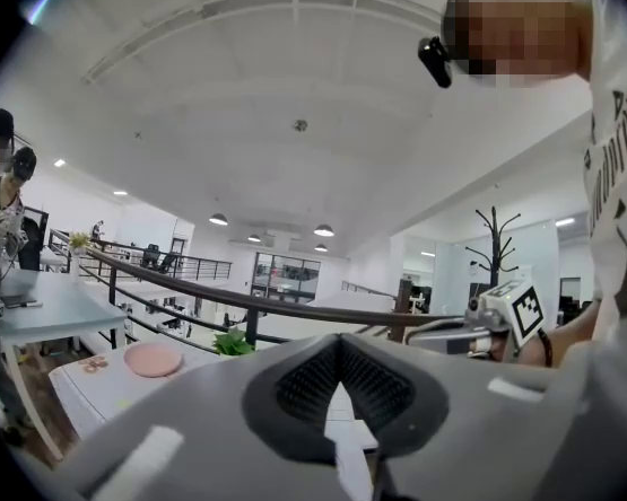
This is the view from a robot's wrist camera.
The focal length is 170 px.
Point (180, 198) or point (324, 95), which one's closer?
point (324, 95)
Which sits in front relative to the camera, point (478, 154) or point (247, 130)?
point (478, 154)
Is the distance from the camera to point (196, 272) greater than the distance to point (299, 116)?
yes
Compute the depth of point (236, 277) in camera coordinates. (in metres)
7.26 m
